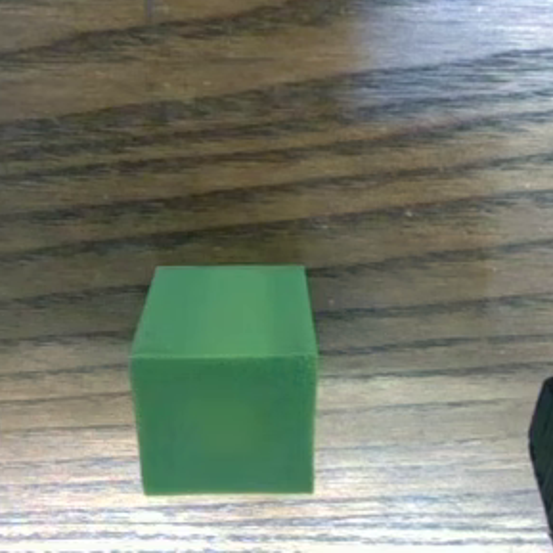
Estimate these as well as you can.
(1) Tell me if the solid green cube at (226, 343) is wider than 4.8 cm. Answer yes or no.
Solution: No
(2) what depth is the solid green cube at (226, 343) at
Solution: About 0.087 m
